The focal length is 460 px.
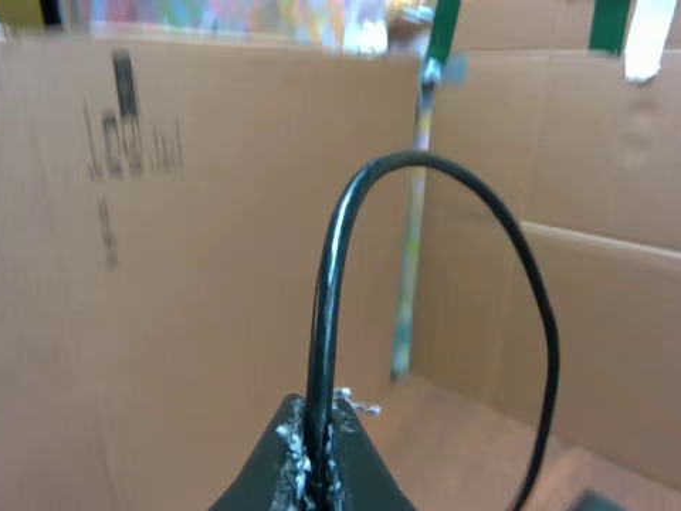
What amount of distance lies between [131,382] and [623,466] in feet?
3.052

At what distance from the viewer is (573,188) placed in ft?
2.759

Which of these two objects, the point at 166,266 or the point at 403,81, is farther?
the point at 403,81

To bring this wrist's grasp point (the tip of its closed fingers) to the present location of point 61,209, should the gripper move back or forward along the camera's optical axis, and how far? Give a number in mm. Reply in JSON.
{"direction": "forward", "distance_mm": 355}

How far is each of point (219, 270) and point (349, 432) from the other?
58.2 centimetres

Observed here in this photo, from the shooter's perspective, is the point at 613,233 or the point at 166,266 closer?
the point at 166,266

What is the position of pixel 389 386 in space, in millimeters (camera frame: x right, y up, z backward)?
(119, -324, -1141)

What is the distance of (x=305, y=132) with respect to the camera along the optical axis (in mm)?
693

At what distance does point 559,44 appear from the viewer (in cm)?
79.2

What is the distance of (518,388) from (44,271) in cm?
93.2

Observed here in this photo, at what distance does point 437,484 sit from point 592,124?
703mm

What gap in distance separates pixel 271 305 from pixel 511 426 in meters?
0.638

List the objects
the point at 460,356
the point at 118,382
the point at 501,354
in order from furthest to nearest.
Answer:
the point at 460,356, the point at 501,354, the point at 118,382

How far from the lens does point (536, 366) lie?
0.976 metres

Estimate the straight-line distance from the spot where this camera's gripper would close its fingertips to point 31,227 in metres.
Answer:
0.454

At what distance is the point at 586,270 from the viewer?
865mm

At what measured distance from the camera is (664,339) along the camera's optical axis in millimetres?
816

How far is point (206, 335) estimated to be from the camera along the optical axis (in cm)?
64.3

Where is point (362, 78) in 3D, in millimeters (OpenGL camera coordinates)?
(35, 294, -767)

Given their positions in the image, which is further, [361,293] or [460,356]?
[460,356]

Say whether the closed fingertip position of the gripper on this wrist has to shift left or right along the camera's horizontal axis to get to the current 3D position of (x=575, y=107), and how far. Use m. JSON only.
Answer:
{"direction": "right", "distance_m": 0.407}

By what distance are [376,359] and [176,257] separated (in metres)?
0.631

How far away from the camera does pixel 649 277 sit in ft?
2.641

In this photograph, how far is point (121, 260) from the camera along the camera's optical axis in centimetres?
51.5

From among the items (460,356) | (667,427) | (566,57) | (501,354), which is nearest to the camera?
(566,57)

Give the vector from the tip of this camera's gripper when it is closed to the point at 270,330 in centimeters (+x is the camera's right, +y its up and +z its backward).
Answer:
(-11.1, -8.7, -65.2)

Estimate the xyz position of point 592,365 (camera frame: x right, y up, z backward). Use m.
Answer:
(0.486, -0.213, -0.905)
